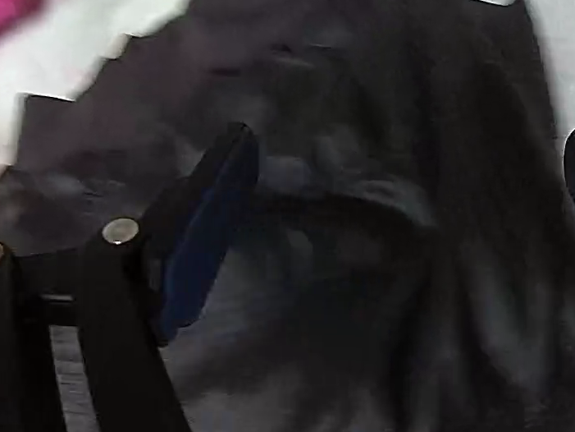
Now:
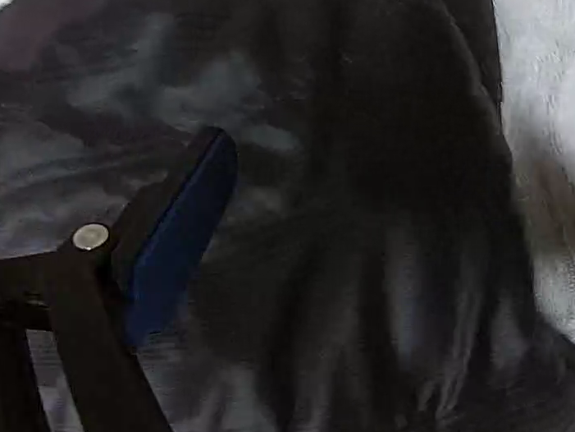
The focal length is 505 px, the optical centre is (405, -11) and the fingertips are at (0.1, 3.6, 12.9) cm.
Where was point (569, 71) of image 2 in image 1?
out of view
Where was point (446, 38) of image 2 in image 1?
[502, 87]
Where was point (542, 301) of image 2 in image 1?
out of view
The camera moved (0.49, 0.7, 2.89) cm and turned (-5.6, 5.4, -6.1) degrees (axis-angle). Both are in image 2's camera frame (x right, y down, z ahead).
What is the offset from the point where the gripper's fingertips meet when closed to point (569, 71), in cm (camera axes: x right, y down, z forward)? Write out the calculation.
Same point in image 1: out of view, so can't triangulate
Depth by eye ≈ 18.2 cm
Right of the camera ≈ 6.2 cm
Down from the camera ≈ 3.1 cm
Offset = (right, down, depth) - fingertips = (6.2, 3.1, 18.2) - (0.1, 3.6, 12.9) = (6.1, -0.5, 5.3) cm
Between the fingers? no
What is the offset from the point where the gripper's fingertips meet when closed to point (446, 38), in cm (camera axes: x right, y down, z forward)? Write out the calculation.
Same point in image 1: (502, 87)
Lens distortion: small
Corrected for the turn = (502, 87) rotated by (5.6, -5.4, 6.1) degrees = (444, 43)
Disparity in y = 43 - 38 = 5 px, too small to triangulate
Depth by eye ≈ 15.3 cm
Right of the camera = (x - centre x) · depth / focal length = (446 - 405) · 15.3 / 505 = 1.2 cm
Down from the camera = (y - centre y) · depth / focal length = (38 - (-11)) · 15.3 / 505 = 1.5 cm
Offset = (right, down, depth) - fingertips = (1.2, 1.5, 15.3) - (0.1, 3.6, 12.9) = (1.1, -2.1, 2.4) cm
Between the fingers? no
